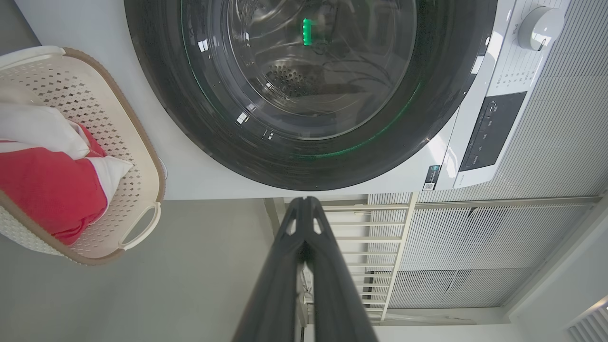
Query: Let me know whether the spot at (435, 318) is farther from the camera than 1.5 m. (yes/no)
Result: Yes.
Query: For the log: distance between the spot at (356, 243) and the spot at (470, 238)? Use metres.
Result: 1.077
Query: What's the spatial distance between the spot at (428, 36) and the spot at (221, 27)? Use metres.
Result: 0.324
Query: Using depth, how far is the spot at (97, 178) from the spot at (161, 222)? Use metres.
Result: 0.374
Query: please estimate depth for the spot at (97, 178)
Use metres.
Result: 0.372
Query: How far off is the spot at (161, 222) from whoever took this picture? Use metres.
Result: 0.707
